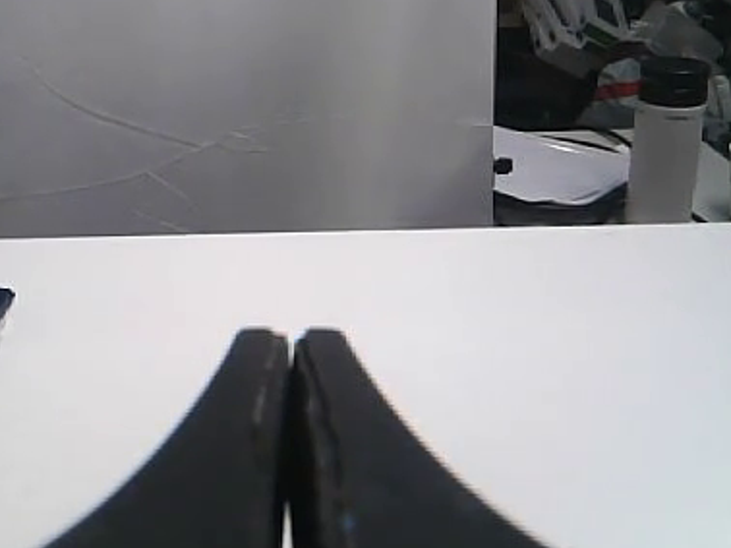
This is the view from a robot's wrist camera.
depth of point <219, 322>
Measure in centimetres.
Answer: 59.0
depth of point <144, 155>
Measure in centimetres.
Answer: 103.0
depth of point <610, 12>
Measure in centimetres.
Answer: 338.6
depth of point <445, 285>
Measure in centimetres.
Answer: 64.2
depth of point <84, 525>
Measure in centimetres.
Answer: 7.2
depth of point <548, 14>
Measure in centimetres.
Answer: 352.5
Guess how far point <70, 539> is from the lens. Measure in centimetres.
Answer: 7.0
